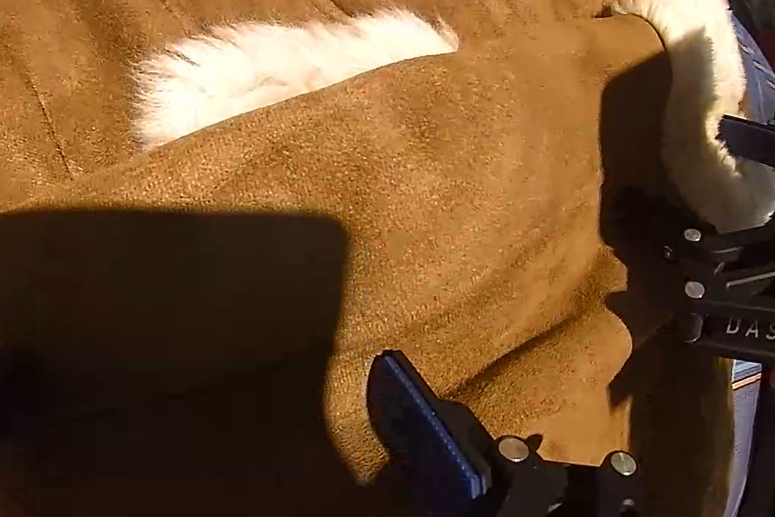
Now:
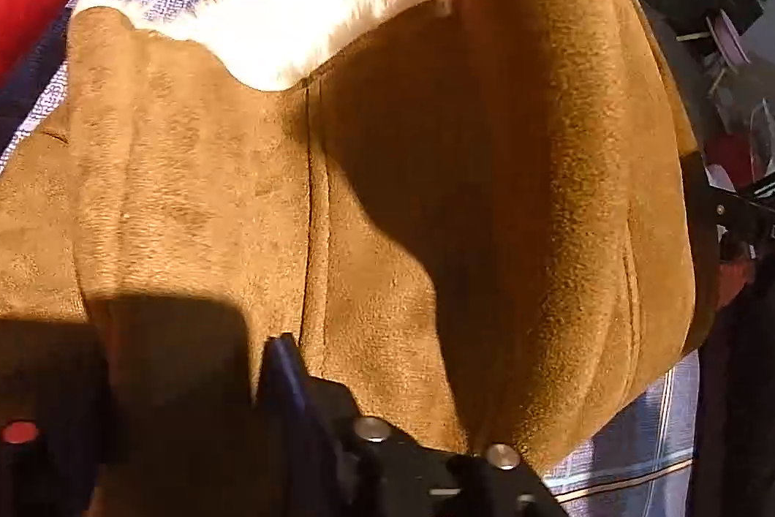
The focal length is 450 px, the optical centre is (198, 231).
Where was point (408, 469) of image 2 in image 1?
on the gripper
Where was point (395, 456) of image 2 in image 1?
on the gripper
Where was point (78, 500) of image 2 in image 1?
on the gripper
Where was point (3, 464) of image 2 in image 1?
on the gripper
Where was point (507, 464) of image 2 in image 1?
on the gripper
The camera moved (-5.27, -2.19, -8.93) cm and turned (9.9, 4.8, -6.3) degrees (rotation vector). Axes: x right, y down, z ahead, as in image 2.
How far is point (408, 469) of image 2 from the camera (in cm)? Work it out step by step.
Same point in image 1: it moves with the camera, so can't triangulate
Estimated depth ≈ 6.2 cm
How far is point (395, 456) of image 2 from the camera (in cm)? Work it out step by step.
Same point in image 1: it moves with the camera, so can't triangulate
Estimated depth ≈ 6.5 cm
